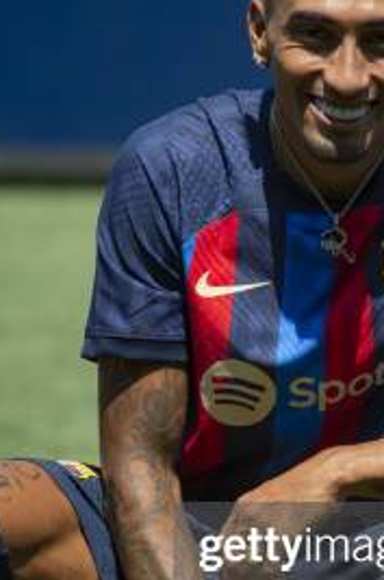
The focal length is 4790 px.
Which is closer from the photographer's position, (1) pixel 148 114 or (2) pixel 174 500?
(2) pixel 174 500

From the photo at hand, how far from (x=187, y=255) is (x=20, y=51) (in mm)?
15167

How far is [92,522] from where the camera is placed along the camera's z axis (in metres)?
7.57

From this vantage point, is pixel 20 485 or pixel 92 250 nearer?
pixel 20 485

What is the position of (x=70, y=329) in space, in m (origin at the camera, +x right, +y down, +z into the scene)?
(-0.45, 0.15, 17.84)

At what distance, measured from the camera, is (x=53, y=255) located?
800 inches

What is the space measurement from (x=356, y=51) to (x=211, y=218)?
373mm

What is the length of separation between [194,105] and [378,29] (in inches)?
20.4

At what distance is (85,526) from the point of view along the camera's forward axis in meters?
7.55

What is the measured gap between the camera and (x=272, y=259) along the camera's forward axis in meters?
7.69

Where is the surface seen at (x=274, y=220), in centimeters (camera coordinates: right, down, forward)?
(13, -11, 770)

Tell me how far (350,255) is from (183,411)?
383 mm

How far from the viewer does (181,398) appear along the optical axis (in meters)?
7.58

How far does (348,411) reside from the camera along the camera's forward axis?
25.4ft

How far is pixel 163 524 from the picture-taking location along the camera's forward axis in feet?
24.1

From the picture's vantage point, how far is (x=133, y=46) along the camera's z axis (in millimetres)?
22742

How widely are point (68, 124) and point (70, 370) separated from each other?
6497 millimetres

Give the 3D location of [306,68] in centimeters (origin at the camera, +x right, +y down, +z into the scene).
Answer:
(18, -35, 754)

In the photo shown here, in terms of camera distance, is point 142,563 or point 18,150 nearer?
point 142,563

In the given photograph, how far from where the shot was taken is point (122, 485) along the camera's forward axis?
743 centimetres

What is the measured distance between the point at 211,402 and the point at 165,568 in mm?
485
